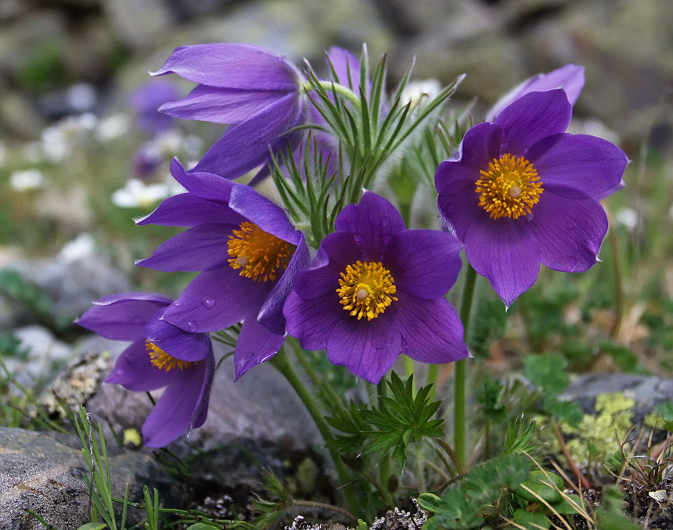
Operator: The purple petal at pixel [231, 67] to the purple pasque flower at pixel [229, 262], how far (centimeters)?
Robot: 6.5 cm
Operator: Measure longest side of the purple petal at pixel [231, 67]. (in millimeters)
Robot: 44 mm
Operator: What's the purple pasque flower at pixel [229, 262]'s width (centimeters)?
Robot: 7.1 cm
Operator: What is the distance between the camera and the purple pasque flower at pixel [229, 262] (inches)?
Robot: 12.1 in
